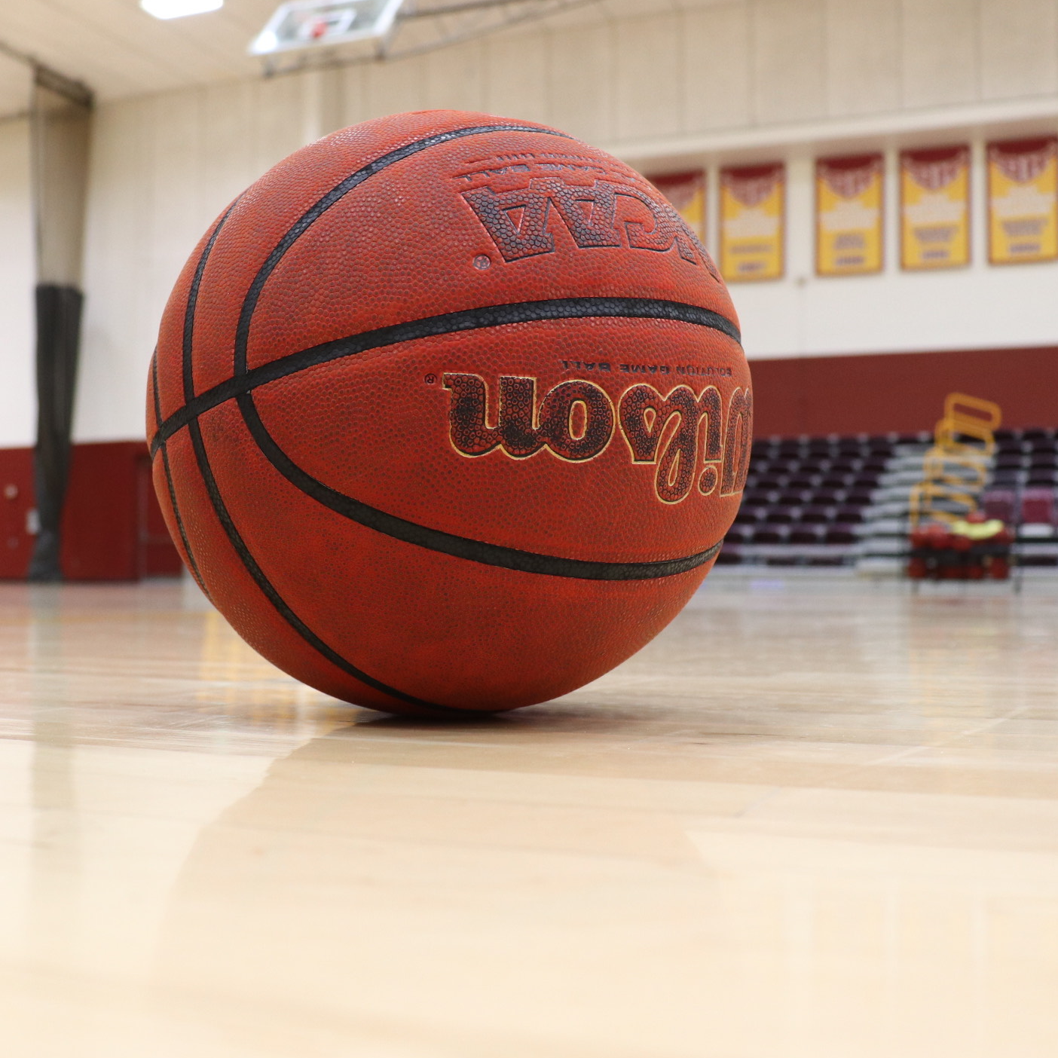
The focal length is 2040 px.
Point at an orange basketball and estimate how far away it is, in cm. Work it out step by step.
Location: (451, 411)
Edge pixels: (332, 693), (565, 135)
Apparent size = sqrt((565 - 332)^2 + (693 - 135)^2) = 605 px
Real size: about 24.0 cm
Distance from the camera = focal length * real size / apparent size = 2040 * 24.0 / 605 = 80.9 cm
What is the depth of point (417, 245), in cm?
80.3
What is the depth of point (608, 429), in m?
0.804
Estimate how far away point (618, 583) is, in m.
0.819
